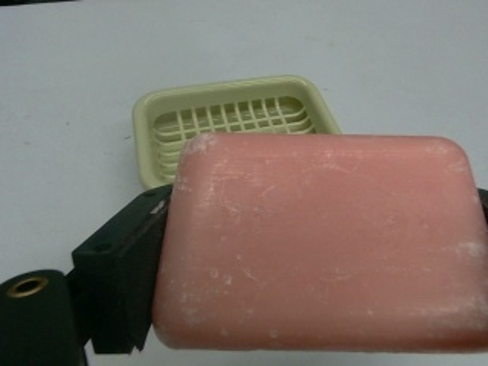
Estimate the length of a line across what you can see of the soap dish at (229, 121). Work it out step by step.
Physical size ≈ 12.3 cm
Opposite edges: (134, 146), (318, 91)
Size in pixels = √((318 - 134)² + (146 - 91)²) = 192 px
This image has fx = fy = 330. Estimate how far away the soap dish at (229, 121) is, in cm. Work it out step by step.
Distance from the camera = focal length × physical size / size in pixels = 330 × 12.3 / 192 = 21.1 cm
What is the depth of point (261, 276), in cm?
6.9
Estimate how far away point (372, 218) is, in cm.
7.5
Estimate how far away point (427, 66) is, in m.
0.32
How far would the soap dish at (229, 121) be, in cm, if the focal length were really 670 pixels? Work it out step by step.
Distance from the camera = focal length × physical size / size in pixels = 670 × 12.3 / 192 = 42.9 cm
